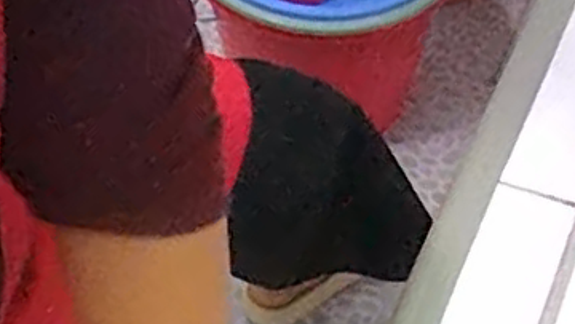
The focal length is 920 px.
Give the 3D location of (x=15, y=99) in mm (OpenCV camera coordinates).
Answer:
(-100, -23, 339)

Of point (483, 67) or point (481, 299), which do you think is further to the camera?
point (483, 67)

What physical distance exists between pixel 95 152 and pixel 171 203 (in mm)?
35

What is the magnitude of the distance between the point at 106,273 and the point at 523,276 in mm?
452

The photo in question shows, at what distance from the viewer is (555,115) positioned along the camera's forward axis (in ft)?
4.107

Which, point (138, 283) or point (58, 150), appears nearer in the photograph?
point (58, 150)

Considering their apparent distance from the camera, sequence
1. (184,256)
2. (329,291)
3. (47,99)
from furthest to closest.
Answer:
(329,291)
(184,256)
(47,99)

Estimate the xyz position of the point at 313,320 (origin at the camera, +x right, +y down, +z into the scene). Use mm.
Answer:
(33, 198, 1151)

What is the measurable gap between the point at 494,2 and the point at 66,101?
1.172 meters

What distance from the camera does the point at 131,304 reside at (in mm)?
409

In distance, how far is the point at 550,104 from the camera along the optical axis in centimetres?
124.3

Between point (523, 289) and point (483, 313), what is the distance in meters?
0.040

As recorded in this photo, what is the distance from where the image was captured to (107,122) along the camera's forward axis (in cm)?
34.4

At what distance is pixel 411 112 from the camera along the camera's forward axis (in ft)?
4.245

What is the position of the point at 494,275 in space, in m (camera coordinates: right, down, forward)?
(0.174, 0.095, 0.768)

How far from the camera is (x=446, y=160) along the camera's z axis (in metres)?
1.269

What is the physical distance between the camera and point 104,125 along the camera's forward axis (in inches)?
13.53

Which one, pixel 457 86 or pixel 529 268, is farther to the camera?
pixel 457 86

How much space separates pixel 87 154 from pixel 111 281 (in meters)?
0.083

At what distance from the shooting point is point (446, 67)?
54.77 inches

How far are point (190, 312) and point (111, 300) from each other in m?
0.036

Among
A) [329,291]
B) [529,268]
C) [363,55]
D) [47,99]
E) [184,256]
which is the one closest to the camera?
[47,99]

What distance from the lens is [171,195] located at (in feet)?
1.148
